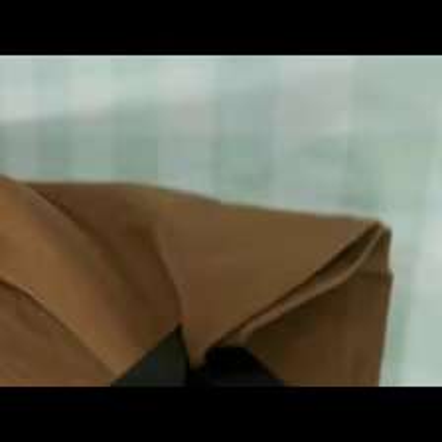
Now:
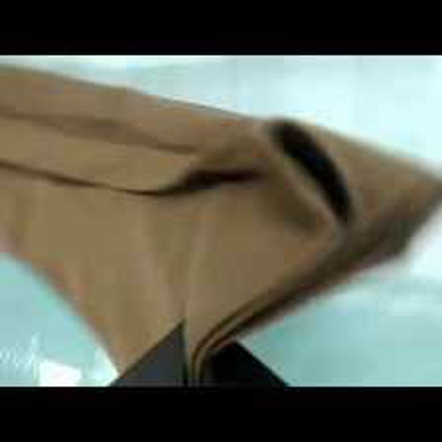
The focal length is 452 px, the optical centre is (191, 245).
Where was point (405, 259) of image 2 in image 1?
out of view
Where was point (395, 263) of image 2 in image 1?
out of view
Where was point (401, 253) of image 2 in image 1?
out of view
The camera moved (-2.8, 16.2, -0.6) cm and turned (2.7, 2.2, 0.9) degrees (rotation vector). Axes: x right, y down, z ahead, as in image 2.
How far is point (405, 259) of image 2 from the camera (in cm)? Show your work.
Same point in image 1: out of view, so can't triangulate
Depth ≈ 26.8 cm
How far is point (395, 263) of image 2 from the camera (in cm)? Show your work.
Same point in image 1: out of view, so can't triangulate
Depth ≈ 27.1 cm
